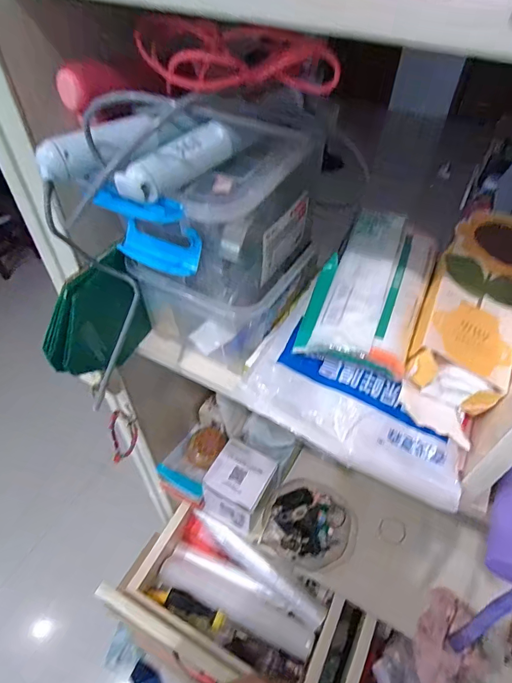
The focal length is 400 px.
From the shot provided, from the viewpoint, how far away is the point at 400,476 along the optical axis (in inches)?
13.47

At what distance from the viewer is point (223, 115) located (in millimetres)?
292

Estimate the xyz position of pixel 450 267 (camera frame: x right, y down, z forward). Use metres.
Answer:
(0.179, -0.068, 0.368)

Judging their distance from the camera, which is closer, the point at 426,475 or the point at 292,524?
the point at 426,475

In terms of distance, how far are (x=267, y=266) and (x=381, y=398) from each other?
16.2 centimetres

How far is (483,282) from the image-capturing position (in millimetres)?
371

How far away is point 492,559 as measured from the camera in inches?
11.97

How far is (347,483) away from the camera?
75.3 centimetres

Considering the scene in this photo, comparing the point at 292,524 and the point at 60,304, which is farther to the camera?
the point at 292,524

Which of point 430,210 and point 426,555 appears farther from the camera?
point 426,555

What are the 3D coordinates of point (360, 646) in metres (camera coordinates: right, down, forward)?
(0.173, 0.506, 0.661)

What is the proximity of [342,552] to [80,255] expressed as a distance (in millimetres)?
632

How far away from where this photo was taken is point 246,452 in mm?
697

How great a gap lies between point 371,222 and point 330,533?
53.3 centimetres

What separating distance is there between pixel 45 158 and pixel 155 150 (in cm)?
7.0

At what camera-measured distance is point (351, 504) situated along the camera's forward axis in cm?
73.9

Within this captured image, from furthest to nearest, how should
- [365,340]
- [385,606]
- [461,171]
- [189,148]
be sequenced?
[385,606], [461,171], [365,340], [189,148]

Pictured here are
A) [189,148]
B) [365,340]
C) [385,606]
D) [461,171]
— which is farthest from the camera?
[385,606]

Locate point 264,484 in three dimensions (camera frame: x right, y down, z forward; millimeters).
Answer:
(13, 236, 659)

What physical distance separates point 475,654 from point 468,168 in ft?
2.121

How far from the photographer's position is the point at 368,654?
660mm

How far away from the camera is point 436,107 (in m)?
0.383

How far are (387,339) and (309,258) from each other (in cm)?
14.5
